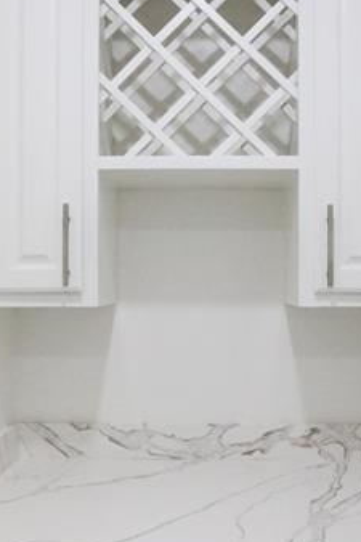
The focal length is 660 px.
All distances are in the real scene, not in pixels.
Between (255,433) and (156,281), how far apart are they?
0.52 m

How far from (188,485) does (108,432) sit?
13.6 inches

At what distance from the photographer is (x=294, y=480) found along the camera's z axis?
64.8 inches

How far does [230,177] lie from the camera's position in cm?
172

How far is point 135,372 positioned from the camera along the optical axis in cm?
189

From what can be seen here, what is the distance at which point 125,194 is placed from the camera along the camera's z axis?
1.93 metres

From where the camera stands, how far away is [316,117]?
5.28 feet

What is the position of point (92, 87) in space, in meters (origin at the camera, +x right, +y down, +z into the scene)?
(-0.20, -0.42, 1.64)

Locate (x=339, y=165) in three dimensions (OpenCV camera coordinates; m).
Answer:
(0.38, -0.24, 1.60)

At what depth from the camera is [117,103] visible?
5.42 feet

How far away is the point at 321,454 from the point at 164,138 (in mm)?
951

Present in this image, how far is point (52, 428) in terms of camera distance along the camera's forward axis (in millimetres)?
1878

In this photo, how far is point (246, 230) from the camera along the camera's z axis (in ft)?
6.27

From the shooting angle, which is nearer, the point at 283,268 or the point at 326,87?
the point at 326,87

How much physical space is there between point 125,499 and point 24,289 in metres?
0.55

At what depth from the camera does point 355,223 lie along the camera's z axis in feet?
5.21

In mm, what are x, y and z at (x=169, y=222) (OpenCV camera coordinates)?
(-29, -131, 1920)

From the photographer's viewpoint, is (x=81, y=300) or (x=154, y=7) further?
(x=154, y=7)

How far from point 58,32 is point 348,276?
887 millimetres

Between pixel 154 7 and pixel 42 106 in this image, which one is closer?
pixel 42 106

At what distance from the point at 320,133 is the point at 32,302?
2.59 ft
